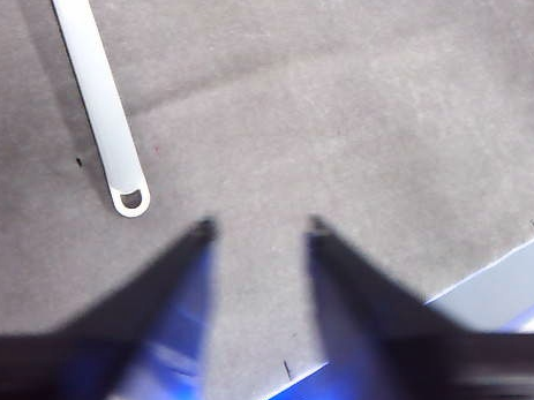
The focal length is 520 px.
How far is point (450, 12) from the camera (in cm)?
43.9
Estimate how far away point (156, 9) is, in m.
0.339
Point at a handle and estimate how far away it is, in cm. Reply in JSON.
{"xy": [127, 183], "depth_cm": 28.2}
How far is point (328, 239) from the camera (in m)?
0.115
